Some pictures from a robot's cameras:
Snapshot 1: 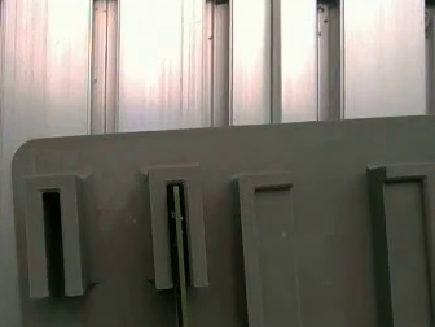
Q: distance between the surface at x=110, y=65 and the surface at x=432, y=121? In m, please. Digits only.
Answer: 0.113
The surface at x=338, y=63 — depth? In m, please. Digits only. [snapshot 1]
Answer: 0.194
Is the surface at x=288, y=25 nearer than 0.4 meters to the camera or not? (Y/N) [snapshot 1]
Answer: Y
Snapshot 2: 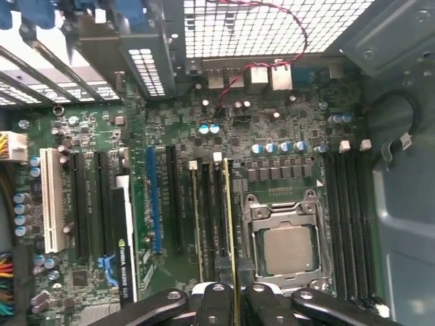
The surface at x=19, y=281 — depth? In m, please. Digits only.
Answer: 0.206
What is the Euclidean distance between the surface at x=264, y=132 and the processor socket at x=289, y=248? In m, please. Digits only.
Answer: 0.106
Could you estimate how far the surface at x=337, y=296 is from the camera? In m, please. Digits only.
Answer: 0.244
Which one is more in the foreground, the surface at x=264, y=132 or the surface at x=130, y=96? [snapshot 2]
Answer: surface at x=130, y=96
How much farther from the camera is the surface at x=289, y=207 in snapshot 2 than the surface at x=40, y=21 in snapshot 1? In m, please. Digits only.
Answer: 0.065
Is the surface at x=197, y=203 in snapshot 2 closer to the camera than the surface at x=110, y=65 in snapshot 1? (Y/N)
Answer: N
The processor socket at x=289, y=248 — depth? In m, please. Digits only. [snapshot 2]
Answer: 0.238
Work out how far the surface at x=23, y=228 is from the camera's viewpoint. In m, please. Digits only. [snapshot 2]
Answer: 0.220
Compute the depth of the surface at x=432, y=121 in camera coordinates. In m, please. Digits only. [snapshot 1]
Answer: 0.187
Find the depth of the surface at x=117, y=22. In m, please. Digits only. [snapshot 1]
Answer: 0.183
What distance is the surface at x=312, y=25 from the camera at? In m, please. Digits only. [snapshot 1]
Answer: 0.192
